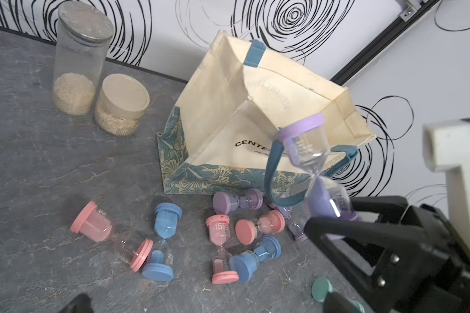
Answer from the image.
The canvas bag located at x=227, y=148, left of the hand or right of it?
right

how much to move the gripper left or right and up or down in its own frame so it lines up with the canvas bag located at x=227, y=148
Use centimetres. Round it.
3 right, 8 down

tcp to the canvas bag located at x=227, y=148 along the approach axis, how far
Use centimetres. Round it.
30

